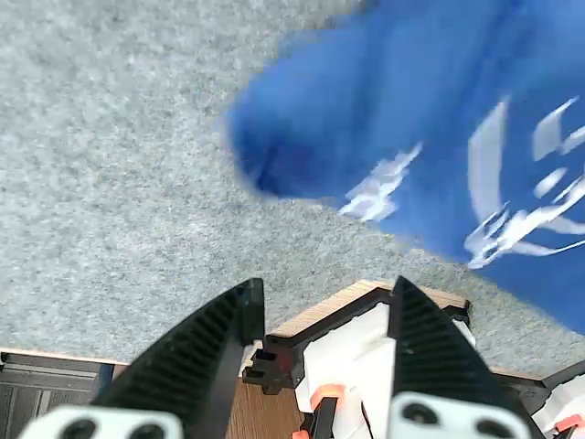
Who's closer to the camera, pixel (501, 315) or pixel (429, 420)?
Pixel (429, 420).
If you measured from the camera, would pixel (239, 317) or pixel (409, 244) be closer?
Pixel (239, 317).
Please tell me the depth of pixel (439, 424) as seen from the camera.
72 mm.
